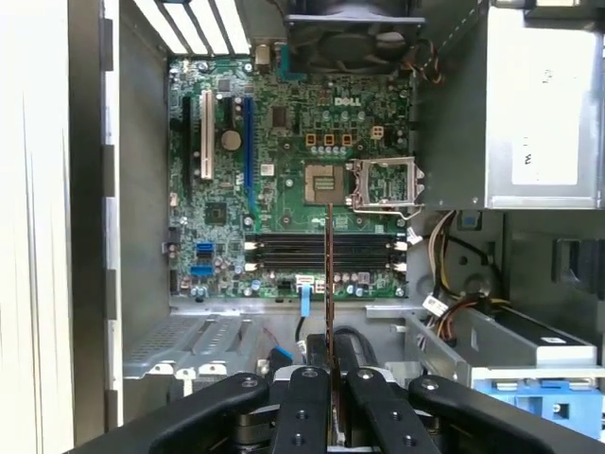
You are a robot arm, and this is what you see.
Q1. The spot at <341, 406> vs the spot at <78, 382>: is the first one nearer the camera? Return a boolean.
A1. True

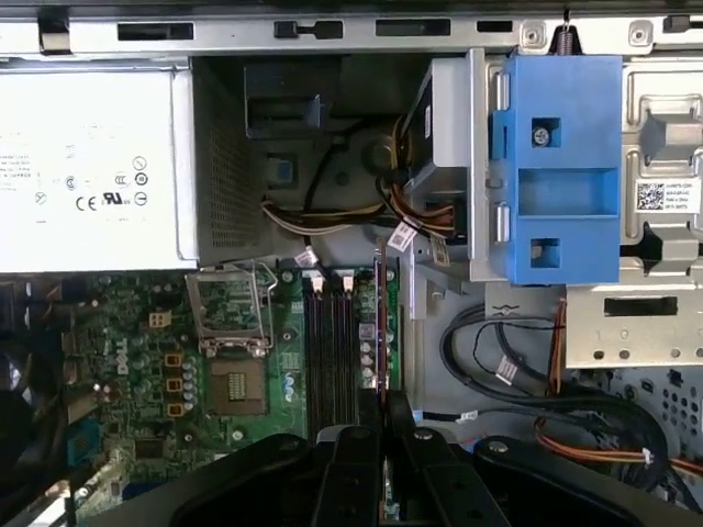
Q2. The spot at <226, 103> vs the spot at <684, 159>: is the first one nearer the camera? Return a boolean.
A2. False

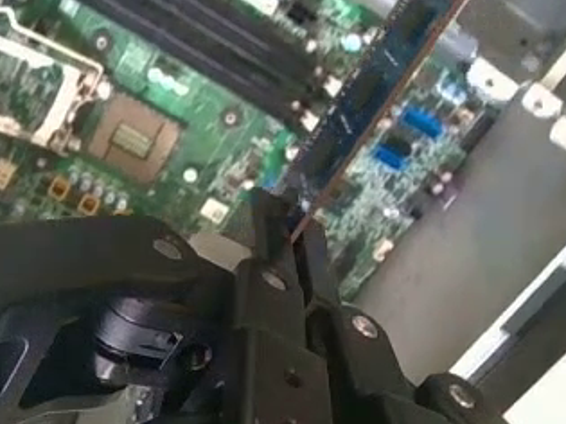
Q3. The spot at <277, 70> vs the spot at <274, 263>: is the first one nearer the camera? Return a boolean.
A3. False

